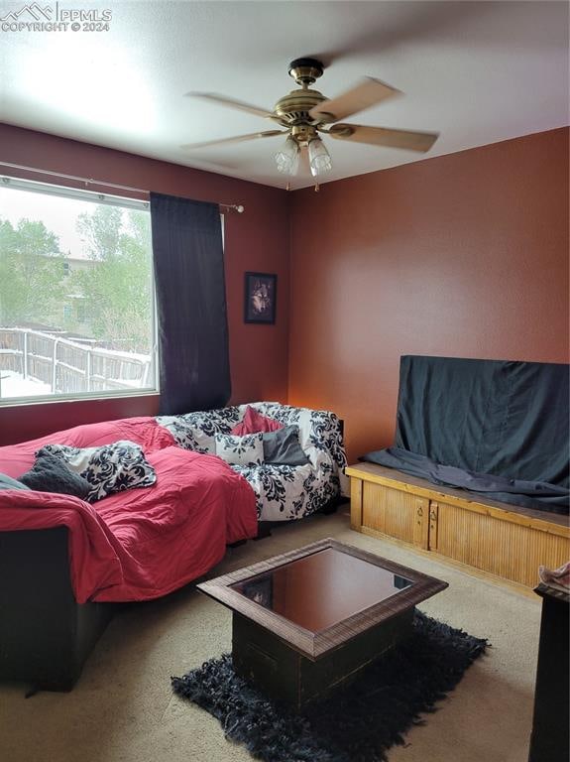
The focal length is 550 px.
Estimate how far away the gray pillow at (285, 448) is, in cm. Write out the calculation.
Opposite edges: (263, 459), (308, 459)
True size ≈ 32.5 cm
Apparent size = 308 − 263 = 45 px
Distance = focal length × true size ÷ apparent size = 550 × 32.5 ÷ 45 = 397.2 cm
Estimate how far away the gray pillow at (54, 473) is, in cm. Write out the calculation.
Opposite edges: (21, 477), (89, 491)
True size ≈ 34.5 cm
Apparent size = √((89 − 21)² + (491 − 477)²) = 69 px
Distance = focal length × true size ÷ apparent size = 550 × 34.5 ÷ 69 = 275.0 cm
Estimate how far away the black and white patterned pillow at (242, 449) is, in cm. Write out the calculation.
Opposite edges: (215, 449), (263, 450)
True size ≈ 34.3 cm
Apparent size = √((263 − 215)² + (450 − 449)²) = 48 px
Distance = focal length × true size ÷ apparent size = 550 × 34.3 ÷ 48 = 393.0 cm
